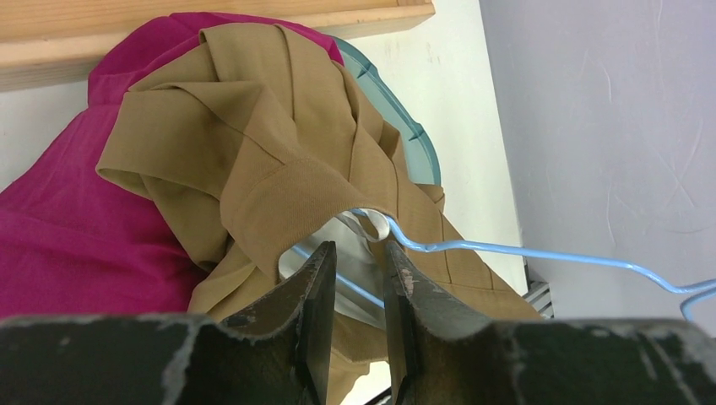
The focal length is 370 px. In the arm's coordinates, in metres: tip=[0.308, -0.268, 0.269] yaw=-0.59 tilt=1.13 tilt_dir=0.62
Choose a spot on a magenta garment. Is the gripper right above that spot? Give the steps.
Magenta garment: pixel (95, 259)
Where the gripper would land: (202, 251)
Error right in the image ≈ -0.086 m
Error up in the image ≈ -0.005 m
Image right, in the arm's axes = (cos(yaw), sin(yaw)) = (cos(-0.59), sin(-0.59)) = (0.831, -0.556)
Image up, in the arm's axes = (-sin(yaw), cos(yaw)) = (0.556, 0.831)
Move = error right × image right + error up × image up = -0.086 × (0.831, -0.556) + (-0.005) × (0.556, 0.831) = (-0.074, 0.044) m
Target = tip + move = (0.308, -0.268) + (-0.074, 0.044) = (0.234, -0.224) m
Distance to move = √((-0.074)² + 0.044²) = 0.086 m
Lined up (within 0.02 m)? 0.086 ≥ 0.02, so no
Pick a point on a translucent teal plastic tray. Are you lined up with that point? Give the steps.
Translucent teal plastic tray: pixel (424, 166)
Where the gripper would land: (202, 251)
Error right in the image ≈ 0.231 m
Error up in the image ≈ 0.101 m
Image right, in the arm's axes = (cos(yaw), sin(yaw)) = (cos(-0.59), sin(-0.59)) = (0.831, -0.556)
Image up, in the arm's axes = (-sin(yaw), cos(yaw)) = (0.556, 0.831)
Move = error right × image right + error up × image up = 0.231 × (0.831, -0.556) + 0.101 × (0.556, 0.831) = (0.248, -0.045) m
Target = tip + move = (0.308, -0.268) + (0.248, -0.045) = (0.556, -0.313) m
Distance to move = √(0.248² + (-0.045)²) = 0.252 m
Lined up (within 0.02 m)? 0.252 ≥ 0.02, so no
